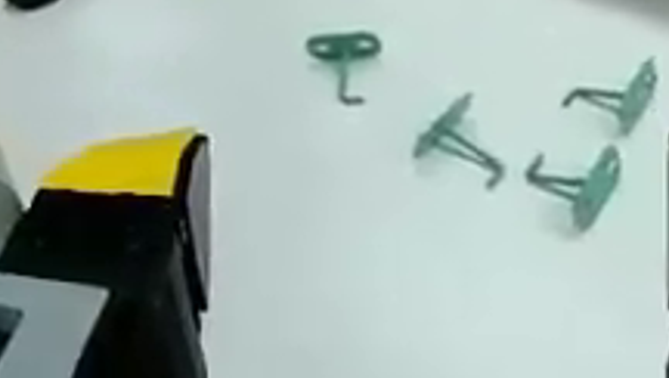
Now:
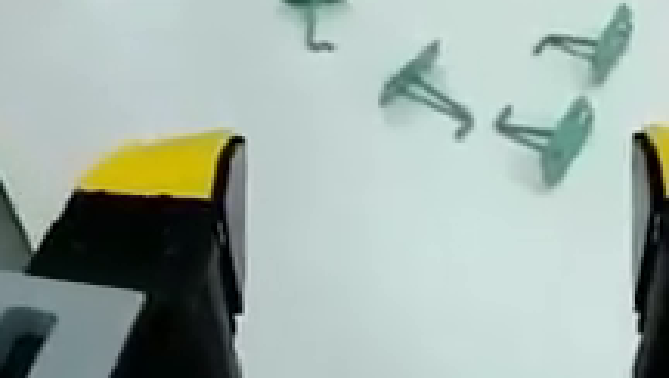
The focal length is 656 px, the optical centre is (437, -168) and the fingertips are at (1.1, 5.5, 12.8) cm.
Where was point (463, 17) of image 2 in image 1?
[492, 71]
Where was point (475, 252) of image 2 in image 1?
[507, 296]
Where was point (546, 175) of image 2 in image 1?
[577, 221]
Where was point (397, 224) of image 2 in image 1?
[431, 271]
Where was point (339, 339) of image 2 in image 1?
out of view
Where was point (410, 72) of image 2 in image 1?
[442, 125]
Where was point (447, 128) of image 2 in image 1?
[478, 178]
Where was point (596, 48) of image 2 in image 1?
[623, 100]
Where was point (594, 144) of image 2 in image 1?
[622, 191]
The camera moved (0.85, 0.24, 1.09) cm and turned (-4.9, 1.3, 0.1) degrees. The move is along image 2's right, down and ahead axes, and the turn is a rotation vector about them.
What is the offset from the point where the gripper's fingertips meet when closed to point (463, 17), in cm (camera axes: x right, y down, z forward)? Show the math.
Same point in image 1: (492, 71)
Lens distortion: too large to triangulate
Depth by eye ≈ 35.4 cm
Right of the camera ≈ 1.4 cm
Down from the camera ≈ 10.2 cm
Offset = (right, down, depth) - fingertips = (1.4, 10.2, 35.4) - (1.1, 5.5, 12.8) = (0.3, 4.7, 22.6) cm
Would the fingertips close on that exact spot? no
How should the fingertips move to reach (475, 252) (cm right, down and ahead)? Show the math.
Same point in image 1: (507, 296)
Lens distortion: too large to triangulate
Depth by eye ≈ 22.0 cm
Right of the camera ≈ 1.5 cm
Down from the camera ≈ 16.6 cm
Offset = (right, down, depth) - fingertips = (1.5, 16.6, 22.0) - (1.1, 5.5, 12.8) = (0.4, 11.1, 9.2) cm
Would the fingertips close on that exact spot? no
